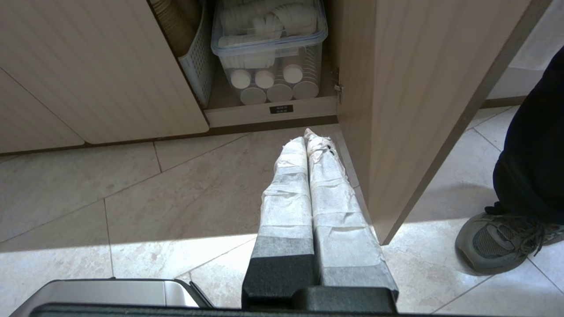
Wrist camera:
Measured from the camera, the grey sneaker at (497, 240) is 67.9 centimeters away.
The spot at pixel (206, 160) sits 92.5 centimeters from the camera.
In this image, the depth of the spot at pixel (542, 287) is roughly 62.8 centimeters.
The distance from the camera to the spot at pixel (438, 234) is 71.7 centimeters.
